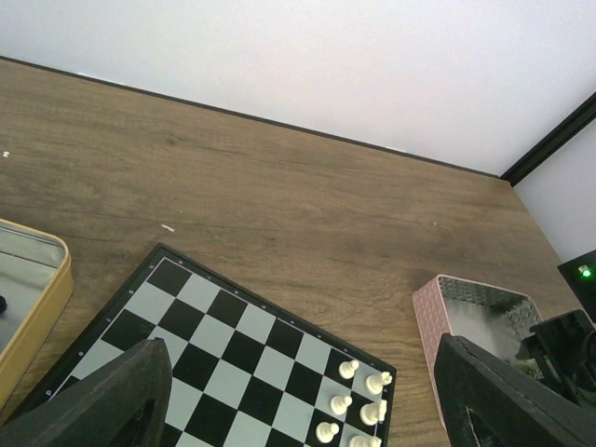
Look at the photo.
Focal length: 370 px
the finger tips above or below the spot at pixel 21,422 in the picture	above
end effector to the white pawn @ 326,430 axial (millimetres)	136
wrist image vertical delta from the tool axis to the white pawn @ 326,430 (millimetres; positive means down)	217
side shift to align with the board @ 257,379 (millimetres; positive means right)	-40
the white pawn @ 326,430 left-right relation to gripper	right
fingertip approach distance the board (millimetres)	166
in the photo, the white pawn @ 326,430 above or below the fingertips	below
